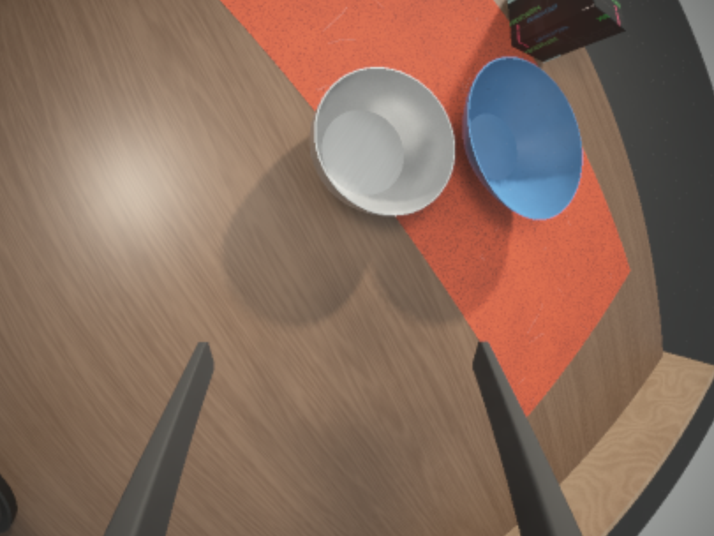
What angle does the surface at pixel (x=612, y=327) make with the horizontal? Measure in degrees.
0
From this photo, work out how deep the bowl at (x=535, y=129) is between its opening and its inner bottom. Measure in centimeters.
5.9
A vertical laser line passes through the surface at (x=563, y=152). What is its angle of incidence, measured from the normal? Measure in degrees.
59
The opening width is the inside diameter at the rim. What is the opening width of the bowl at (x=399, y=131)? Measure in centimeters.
11.3
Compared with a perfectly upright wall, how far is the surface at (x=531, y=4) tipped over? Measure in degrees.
0
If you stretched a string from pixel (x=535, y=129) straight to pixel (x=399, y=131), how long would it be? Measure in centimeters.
16.0
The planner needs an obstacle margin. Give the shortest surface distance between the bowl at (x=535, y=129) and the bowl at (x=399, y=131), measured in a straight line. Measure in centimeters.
1.3
